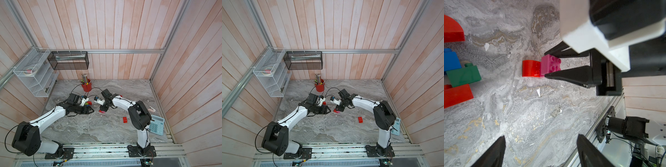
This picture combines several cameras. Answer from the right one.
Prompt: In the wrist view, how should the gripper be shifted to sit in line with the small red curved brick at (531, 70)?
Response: Left: 0.020 m, then up: 0.030 m

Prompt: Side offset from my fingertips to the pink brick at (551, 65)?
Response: Right: 0.017 m

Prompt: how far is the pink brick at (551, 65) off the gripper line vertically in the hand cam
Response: Up: 0.043 m

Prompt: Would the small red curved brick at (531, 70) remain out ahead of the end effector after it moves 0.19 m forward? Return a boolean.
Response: False

